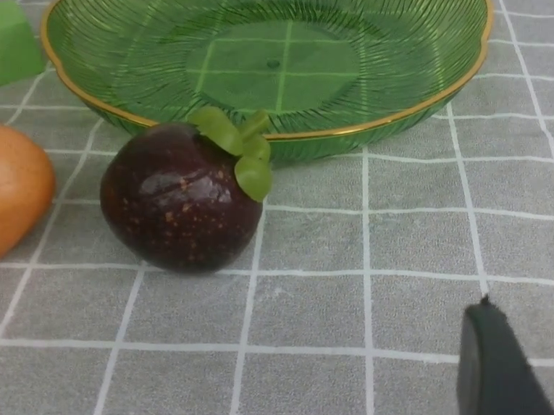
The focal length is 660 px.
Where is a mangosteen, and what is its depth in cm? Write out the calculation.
Pixel: (179, 201)
Endpoints: (102, 180), (266, 196)
Size in pixels = sqrt((266 - 102)^2 + (196 - 180)^2) = 165 px
Physical size: about 6.4 cm
Distance from the camera = focal length * physical size / size in pixels = 660 * 6.4 / 165 = 25.6 cm
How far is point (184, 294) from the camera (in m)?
0.28
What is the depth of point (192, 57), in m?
0.41
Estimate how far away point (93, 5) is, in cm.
40.2
